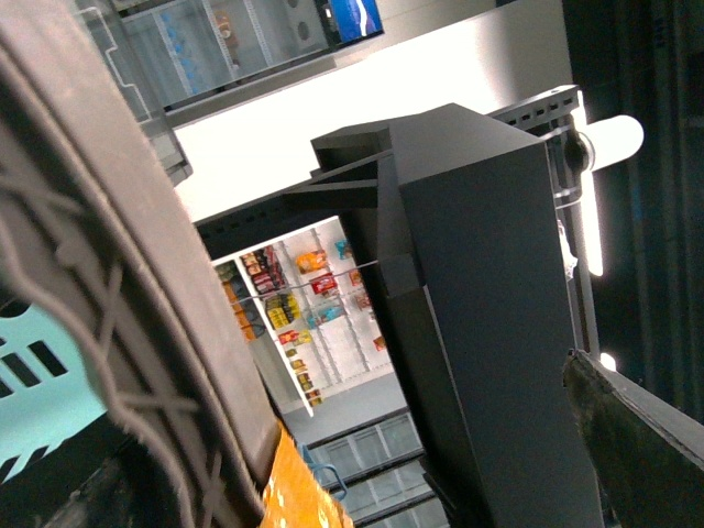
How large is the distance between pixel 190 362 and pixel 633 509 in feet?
0.277

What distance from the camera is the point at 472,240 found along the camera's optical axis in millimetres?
321

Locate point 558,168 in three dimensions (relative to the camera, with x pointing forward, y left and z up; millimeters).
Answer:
(815, -387, 186)

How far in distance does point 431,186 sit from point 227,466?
258 mm

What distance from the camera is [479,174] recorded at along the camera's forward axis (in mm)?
302

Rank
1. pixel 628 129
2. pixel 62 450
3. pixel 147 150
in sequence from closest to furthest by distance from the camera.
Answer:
pixel 62 450, pixel 147 150, pixel 628 129

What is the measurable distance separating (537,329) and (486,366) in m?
0.052

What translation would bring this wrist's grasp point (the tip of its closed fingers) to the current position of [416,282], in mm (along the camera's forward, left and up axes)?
(230, -40, 11)

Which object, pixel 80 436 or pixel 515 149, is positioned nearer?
pixel 80 436

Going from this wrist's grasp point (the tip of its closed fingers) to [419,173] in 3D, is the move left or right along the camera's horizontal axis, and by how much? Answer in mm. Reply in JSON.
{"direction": "right", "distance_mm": 41}

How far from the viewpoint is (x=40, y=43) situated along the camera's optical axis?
70 millimetres

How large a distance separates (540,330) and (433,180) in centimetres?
15.3

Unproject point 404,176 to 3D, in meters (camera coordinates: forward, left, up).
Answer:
(0.327, -0.039, 0.068)

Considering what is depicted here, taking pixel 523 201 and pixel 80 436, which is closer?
pixel 80 436

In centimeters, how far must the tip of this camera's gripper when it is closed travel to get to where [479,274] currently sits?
24.7

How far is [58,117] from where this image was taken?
0.068 meters

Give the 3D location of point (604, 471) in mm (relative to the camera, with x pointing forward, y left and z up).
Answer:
(86, -50, -40)

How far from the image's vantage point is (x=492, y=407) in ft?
1.262

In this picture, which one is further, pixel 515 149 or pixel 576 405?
pixel 515 149

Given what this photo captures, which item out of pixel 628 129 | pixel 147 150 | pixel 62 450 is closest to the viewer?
pixel 62 450

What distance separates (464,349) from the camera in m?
0.360

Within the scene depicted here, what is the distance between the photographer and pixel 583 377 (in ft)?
0.302

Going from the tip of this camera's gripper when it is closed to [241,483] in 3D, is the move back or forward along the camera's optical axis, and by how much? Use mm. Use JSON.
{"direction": "back", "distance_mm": 23}

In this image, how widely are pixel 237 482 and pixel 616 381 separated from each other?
0.074 meters

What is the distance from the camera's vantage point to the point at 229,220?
27.89 inches

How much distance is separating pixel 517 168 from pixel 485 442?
0.824 feet

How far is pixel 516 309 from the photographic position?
1.127 ft
